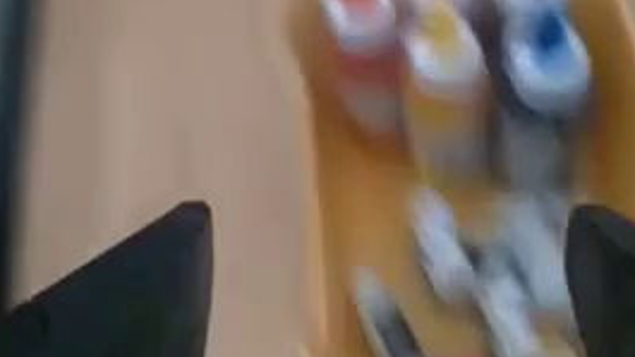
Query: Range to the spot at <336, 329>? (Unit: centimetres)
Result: ~31.2 cm
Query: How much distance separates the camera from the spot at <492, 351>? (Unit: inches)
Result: ~12.1 in
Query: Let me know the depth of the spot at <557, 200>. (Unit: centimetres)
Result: ~34.7 cm
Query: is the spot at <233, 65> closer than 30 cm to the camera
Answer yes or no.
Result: No
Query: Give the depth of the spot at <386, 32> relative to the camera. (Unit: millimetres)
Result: ~313 mm
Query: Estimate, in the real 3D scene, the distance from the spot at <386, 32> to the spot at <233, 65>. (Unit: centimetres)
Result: ~15.2 cm
